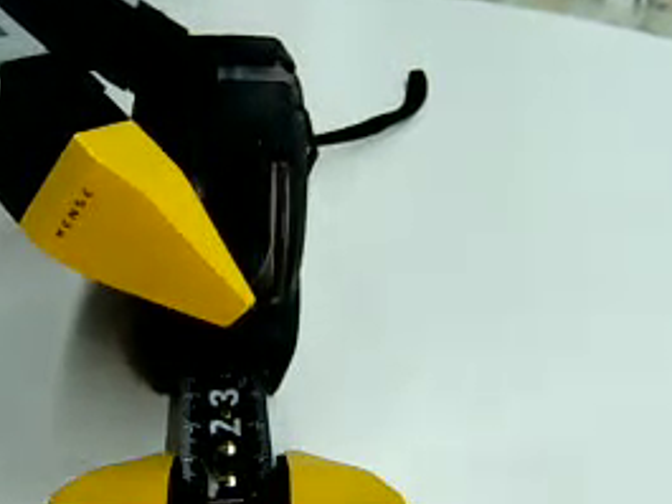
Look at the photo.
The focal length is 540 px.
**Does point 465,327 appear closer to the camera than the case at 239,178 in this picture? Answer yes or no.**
no

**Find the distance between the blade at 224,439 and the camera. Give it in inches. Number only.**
4.8

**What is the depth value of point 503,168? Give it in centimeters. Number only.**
26.1

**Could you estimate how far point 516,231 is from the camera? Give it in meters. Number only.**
0.227

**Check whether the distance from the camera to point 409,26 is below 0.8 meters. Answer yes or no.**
yes

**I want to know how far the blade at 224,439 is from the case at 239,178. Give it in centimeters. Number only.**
6.5

